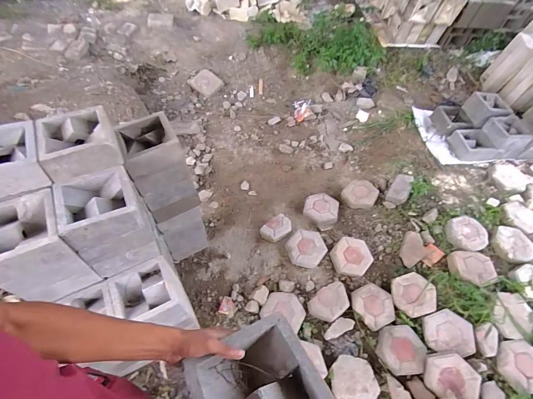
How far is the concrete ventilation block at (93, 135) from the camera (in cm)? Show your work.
Opposite edges: (37, 156), (115, 134)
Actual span ~ 25.7 cm
Apparent span = sqrt((115 - 37)**2 + (156 - 134)**2) = 81 px
Focal length ~ 280 px
Distance = focal length * actual span / apparent span = 280 * 25.7 / 81 = 88.8 cm
